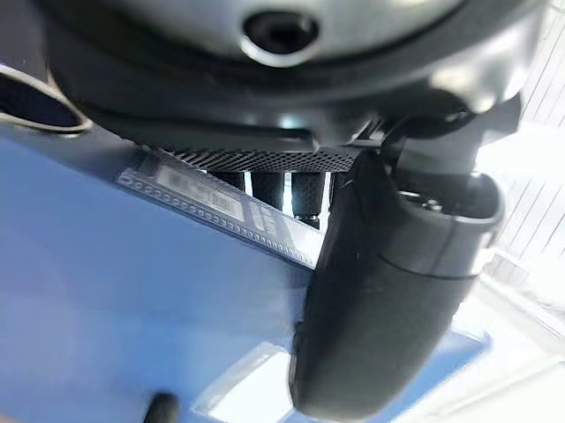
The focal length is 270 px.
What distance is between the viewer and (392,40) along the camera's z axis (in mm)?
44

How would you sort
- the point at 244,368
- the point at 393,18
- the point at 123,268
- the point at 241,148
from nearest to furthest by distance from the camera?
the point at 393,18 < the point at 241,148 < the point at 123,268 < the point at 244,368

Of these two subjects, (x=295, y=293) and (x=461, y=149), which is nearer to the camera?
(x=461, y=149)

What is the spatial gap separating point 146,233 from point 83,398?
0.101m

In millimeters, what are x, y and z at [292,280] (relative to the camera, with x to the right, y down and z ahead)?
(-1, 20, 91)

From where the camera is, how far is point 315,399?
8.4 centimetres

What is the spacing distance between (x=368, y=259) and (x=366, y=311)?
14 millimetres

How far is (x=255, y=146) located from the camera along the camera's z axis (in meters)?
0.064

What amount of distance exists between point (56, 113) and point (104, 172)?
33mm

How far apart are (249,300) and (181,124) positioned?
62 millimetres

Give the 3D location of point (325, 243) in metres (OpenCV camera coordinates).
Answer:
(0.008, 0.006, 0.072)

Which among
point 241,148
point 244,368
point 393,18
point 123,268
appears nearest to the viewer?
point 393,18

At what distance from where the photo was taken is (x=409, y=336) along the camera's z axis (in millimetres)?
66

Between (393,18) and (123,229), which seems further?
(123,229)

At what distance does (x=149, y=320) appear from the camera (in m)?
0.104

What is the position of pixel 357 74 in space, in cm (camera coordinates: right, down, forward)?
(1.1, -2.7, 4.9)

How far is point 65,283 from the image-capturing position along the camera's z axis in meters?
0.091

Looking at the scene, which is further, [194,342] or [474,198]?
[194,342]

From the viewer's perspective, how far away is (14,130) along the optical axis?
0.070 meters

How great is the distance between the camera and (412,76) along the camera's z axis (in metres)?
0.048

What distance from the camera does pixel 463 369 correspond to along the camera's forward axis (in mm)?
134

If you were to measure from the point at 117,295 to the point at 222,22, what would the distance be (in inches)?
3.71
